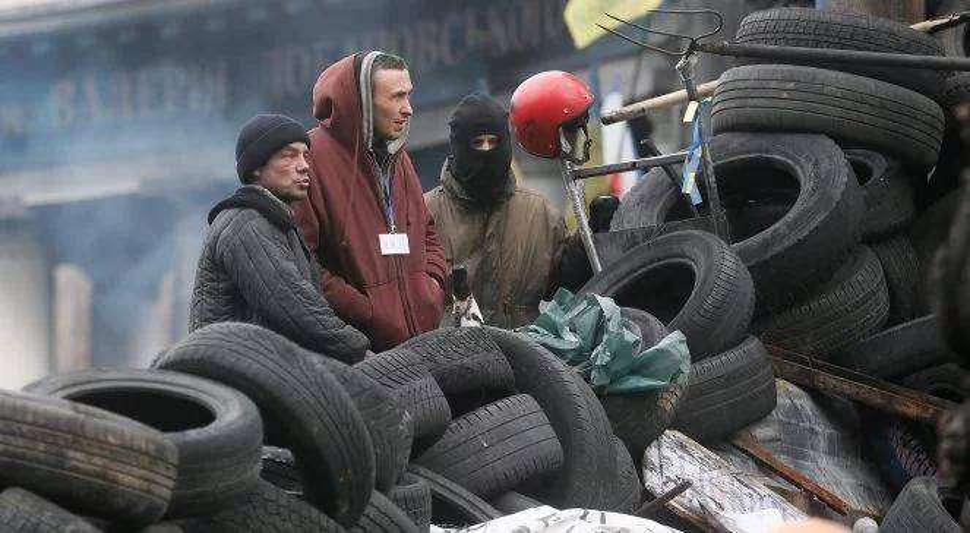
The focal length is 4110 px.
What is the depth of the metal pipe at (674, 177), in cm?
1976.6
